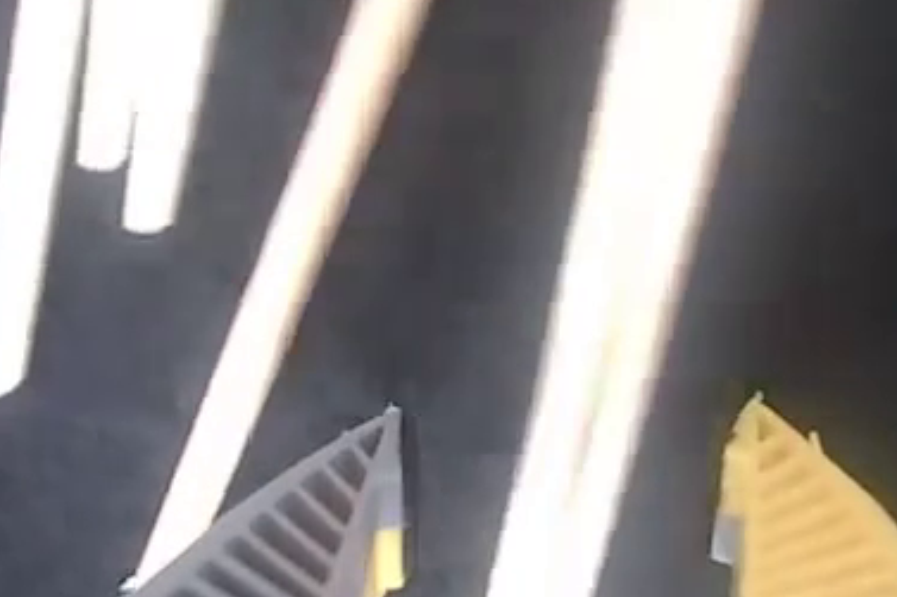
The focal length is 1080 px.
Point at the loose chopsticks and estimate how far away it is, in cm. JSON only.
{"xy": [626, 327], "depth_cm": 13.3}
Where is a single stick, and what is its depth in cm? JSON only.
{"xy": [341, 184], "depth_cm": 13.3}
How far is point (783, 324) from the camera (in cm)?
13.1
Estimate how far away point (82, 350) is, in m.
0.14
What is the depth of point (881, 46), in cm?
12.2
